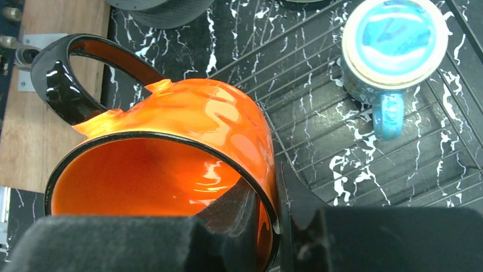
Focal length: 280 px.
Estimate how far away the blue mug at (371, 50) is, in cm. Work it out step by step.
Real size ≈ 7.7 cm
Edges: (342, 34), (423, 80)
Size in the image = √((423 - 342)² + (80 - 34)²) = 93 px
Distance = focal length · real size / size in the image = 280 · 7.7 / 93 = 23.2 cm
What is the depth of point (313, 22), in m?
0.39
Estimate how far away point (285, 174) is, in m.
0.12
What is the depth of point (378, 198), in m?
0.36
